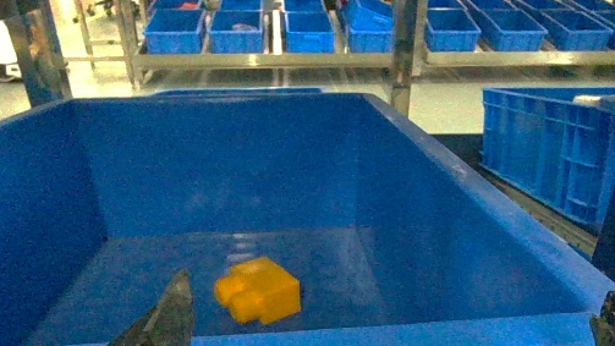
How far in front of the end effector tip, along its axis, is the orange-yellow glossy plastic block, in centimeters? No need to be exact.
25 centimeters

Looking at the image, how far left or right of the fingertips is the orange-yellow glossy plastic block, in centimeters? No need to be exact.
8 centimeters to the left

